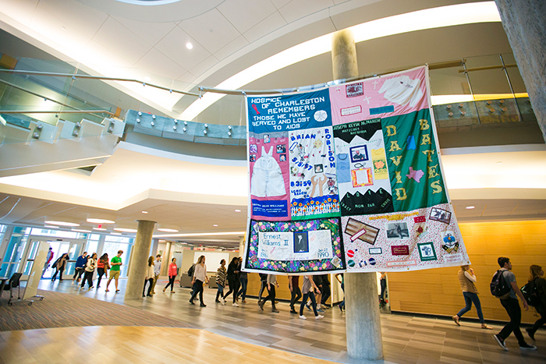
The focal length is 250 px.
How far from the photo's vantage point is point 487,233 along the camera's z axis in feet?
28.6

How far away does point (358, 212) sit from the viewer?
10.8ft

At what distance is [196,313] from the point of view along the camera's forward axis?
286 inches

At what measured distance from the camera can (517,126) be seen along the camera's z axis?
5.40 m

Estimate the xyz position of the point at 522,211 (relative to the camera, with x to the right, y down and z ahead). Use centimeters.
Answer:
(765, 91, 765)

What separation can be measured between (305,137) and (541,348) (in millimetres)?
6484

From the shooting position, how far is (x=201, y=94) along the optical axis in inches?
203

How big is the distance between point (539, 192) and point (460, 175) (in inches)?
66.5

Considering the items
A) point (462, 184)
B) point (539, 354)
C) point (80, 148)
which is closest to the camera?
point (539, 354)

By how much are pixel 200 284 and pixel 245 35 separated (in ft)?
27.6

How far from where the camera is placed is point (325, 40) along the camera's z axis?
24.6 feet

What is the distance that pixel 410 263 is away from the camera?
292 cm

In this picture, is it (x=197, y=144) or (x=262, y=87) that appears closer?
(x=197, y=144)

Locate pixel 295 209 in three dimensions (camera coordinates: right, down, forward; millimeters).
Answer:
(312, 383, 3494)

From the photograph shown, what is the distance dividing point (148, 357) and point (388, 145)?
4786 mm

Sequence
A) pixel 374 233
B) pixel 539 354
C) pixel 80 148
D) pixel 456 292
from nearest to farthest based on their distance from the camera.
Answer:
pixel 374 233 → pixel 539 354 → pixel 80 148 → pixel 456 292

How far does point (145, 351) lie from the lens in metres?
4.09

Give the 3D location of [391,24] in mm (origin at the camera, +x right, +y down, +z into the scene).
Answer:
(3289, -4385, 6938)

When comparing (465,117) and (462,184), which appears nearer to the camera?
(465,117)

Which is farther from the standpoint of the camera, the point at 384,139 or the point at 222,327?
the point at 222,327

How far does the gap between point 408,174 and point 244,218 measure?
7.94m

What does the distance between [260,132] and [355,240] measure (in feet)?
6.91

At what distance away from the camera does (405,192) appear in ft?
10.5
